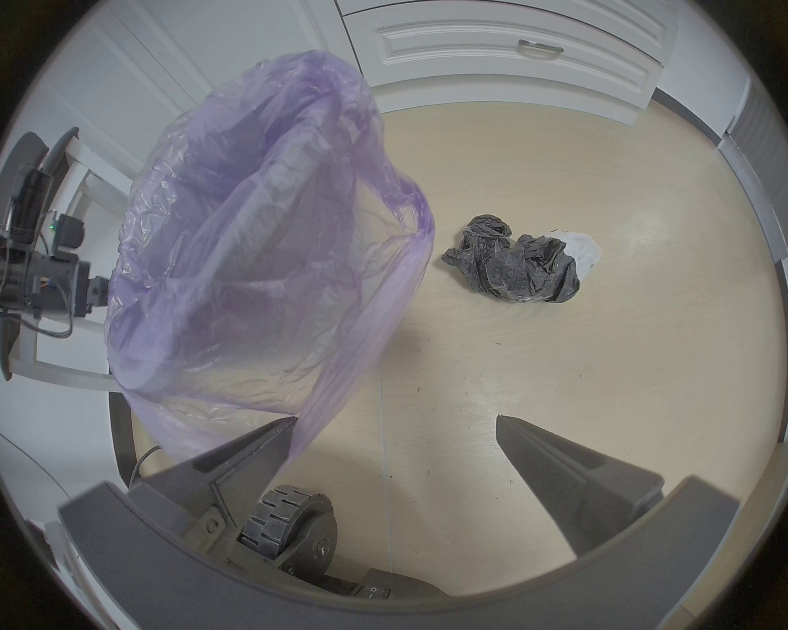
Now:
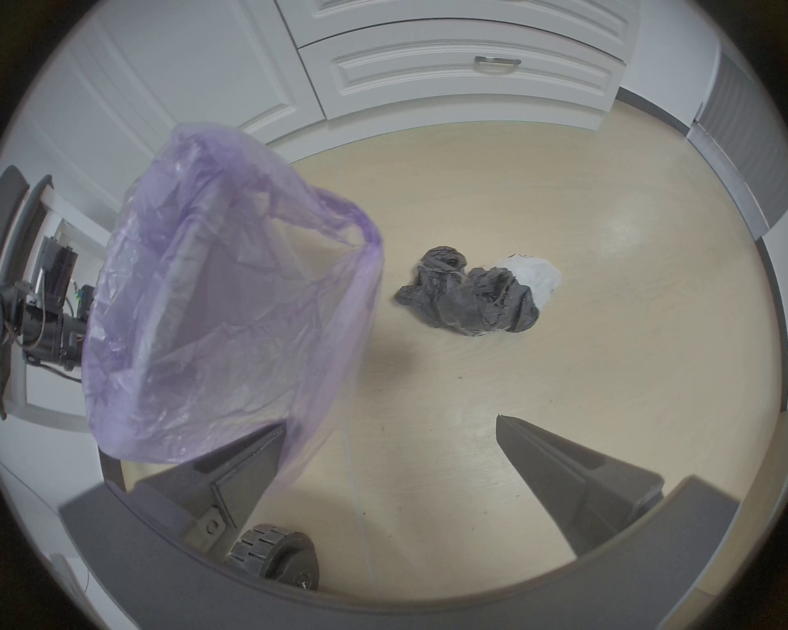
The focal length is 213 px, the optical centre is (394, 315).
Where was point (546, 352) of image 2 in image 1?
[580, 328]
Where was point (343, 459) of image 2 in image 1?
[375, 419]
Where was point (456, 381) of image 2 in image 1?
[494, 346]
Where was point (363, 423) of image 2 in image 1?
[399, 382]
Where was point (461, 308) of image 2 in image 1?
[510, 271]
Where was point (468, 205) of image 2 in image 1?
[510, 180]
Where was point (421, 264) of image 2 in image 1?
[468, 229]
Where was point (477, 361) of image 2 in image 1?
[515, 329]
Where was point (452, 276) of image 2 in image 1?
[500, 242]
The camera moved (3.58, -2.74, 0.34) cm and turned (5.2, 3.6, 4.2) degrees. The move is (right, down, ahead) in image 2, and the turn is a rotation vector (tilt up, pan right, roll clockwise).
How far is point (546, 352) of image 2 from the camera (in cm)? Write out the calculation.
Same point in image 1: (580, 328)
Lens distortion: too large to triangulate
Estimated depth ≈ 23.7 cm
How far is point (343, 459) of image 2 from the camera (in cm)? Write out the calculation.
Same point in image 1: (375, 419)
Lens distortion: too large to triangulate
Estimated depth ≈ 23.8 cm
